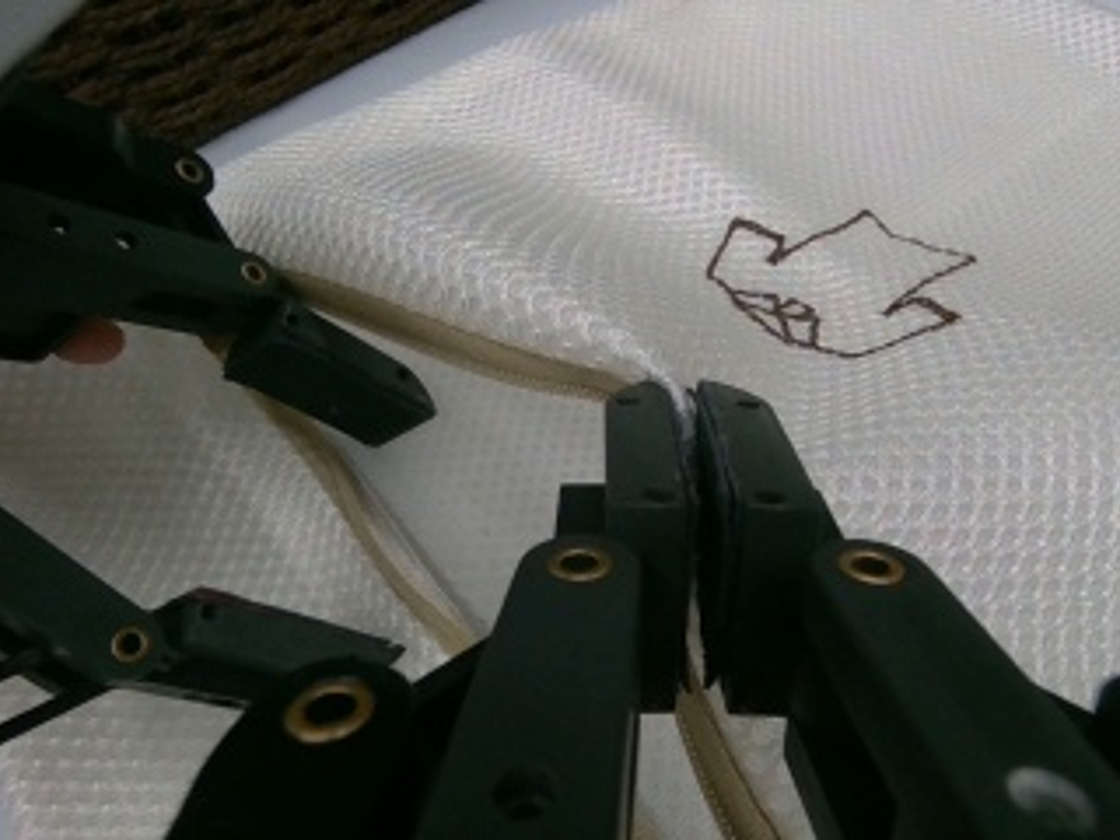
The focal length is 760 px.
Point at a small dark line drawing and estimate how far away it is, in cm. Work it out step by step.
Position in the image: (834, 288)
Edge pixels: (720, 251), (954, 309)
Span in pixels = sqrt((954 - 720)^2 + (309 - 251)^2) = 241 px
Actual span ≈ 6.5 cm
Distance from the camera = focal length * actual span / span in pixels = 760 * 6.5 / 241 = 20.5 cm
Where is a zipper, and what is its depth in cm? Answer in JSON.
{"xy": [404, 565], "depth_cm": 16.7}
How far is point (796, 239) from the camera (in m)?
0.22
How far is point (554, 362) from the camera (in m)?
0.14
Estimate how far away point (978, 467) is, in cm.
16.4
